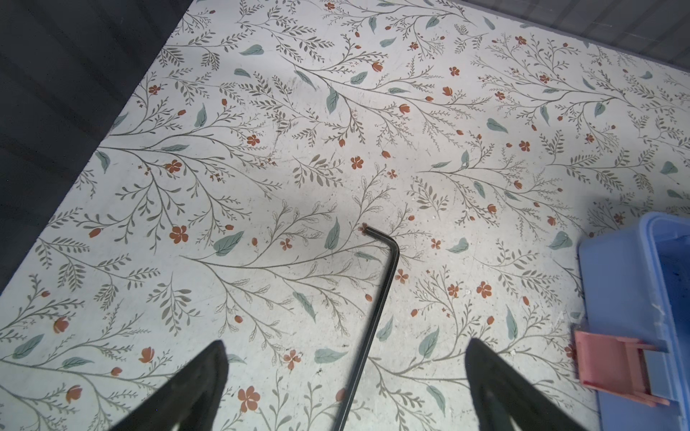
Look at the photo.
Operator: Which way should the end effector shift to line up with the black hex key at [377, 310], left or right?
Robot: right
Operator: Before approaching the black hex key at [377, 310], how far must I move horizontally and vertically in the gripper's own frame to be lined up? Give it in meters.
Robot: right: 0.035; down: 0.104
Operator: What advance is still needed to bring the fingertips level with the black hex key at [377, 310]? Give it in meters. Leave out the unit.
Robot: 0.119
